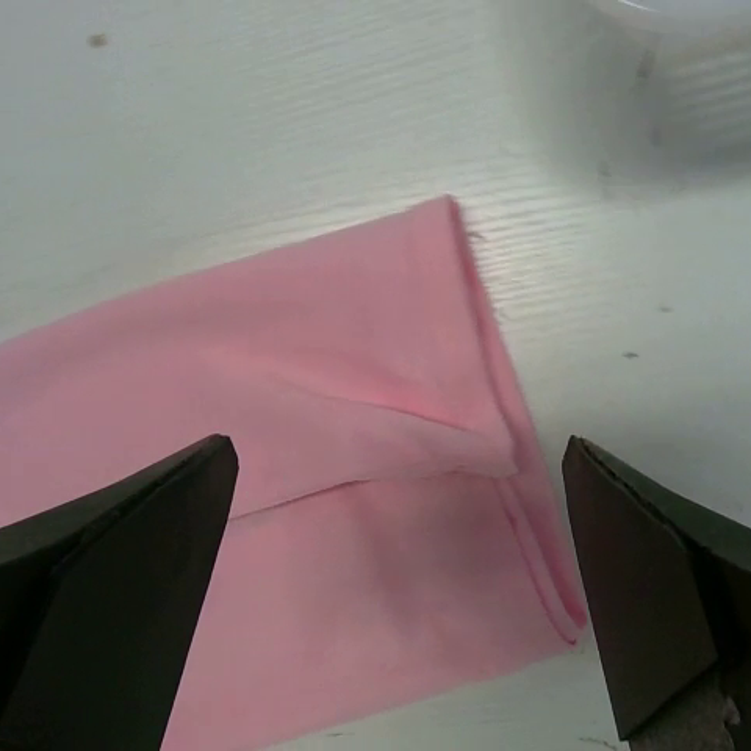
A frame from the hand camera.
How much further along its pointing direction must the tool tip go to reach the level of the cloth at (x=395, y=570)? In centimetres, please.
2.2 cm

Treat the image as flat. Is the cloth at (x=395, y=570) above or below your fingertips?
below

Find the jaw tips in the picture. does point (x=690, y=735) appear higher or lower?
lower

